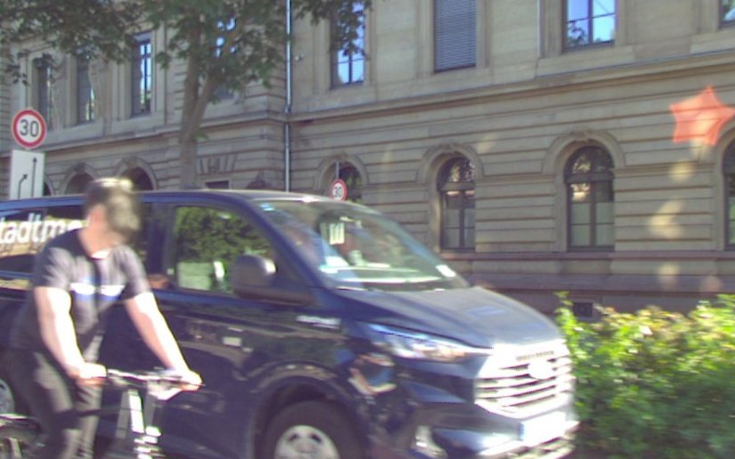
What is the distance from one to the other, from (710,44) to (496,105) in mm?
4916

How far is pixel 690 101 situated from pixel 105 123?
1888 cm

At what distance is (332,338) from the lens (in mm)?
4794

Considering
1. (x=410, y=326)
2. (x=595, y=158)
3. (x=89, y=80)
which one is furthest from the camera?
(x=89, y=80)

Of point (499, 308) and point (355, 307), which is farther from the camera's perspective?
point (499, 308)

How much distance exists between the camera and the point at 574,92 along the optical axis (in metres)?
20.9

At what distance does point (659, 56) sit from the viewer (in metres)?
20.1

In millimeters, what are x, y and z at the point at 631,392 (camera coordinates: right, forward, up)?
(1955, 6831, -1183)

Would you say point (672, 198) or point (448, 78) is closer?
point (672, 198)

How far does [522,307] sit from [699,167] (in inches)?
598

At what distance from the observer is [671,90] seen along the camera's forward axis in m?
19.8

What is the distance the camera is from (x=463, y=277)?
6.26m

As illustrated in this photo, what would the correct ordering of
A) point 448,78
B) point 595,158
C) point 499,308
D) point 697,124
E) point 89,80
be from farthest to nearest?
point 89,80 → point 448,78 → point 595,158 → point 697,124 → point 499,308

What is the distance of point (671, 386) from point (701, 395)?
25 centimetres

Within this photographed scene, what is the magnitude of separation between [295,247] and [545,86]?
1690 centimetres

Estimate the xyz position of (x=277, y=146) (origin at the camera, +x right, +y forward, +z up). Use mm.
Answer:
(-2630, 25431, 2328)

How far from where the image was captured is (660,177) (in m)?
19.9

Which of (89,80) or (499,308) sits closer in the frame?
(499,308)

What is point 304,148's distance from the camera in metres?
25.4

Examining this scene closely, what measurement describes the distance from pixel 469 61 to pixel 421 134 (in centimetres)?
214

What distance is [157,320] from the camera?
3849mm

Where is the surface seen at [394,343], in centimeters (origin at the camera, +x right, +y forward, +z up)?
(13, 476, -60)

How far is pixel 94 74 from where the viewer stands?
29.5 meters
